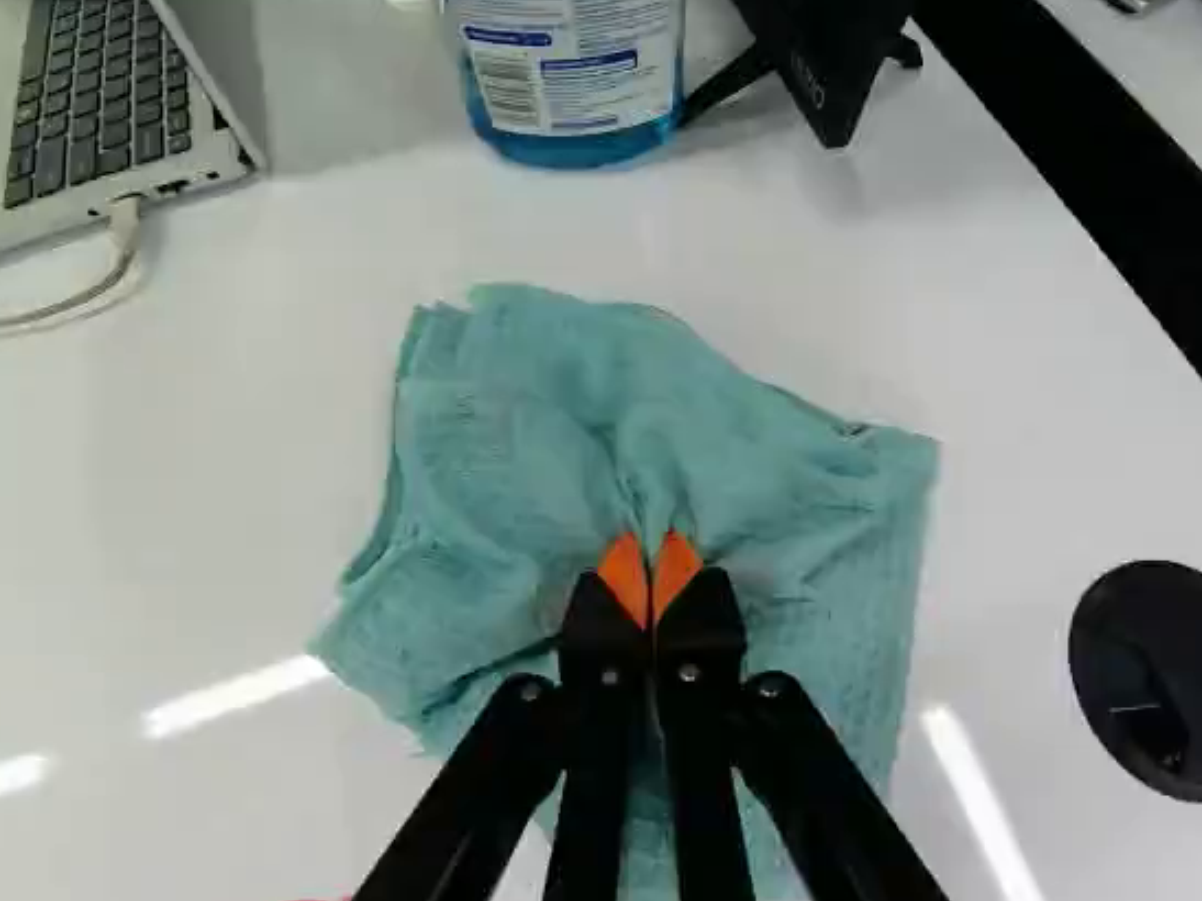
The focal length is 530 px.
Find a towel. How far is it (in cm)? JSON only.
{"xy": [809, 488], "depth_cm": 20.3}
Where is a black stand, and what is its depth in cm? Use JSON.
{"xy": [820, 16], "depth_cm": 20.8}
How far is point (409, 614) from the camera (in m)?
0.181
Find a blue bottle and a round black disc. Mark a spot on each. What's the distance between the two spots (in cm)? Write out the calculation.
Blue bottle: pixel (568, 60), depth ≈ 22.6 cm
Round black disc: pixel (1178, 680), depth ≈ 19.7 cm
Gap across the image ≈ 35.2 cm
Depth gap = 22.6 − 19.7 = 2.9 cm
Straight-line distance = √(gap across the image² + depth gap²) = √(35.2² + 2.9²) = 35.3 cm
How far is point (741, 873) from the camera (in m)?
0.087
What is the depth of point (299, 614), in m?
0.205
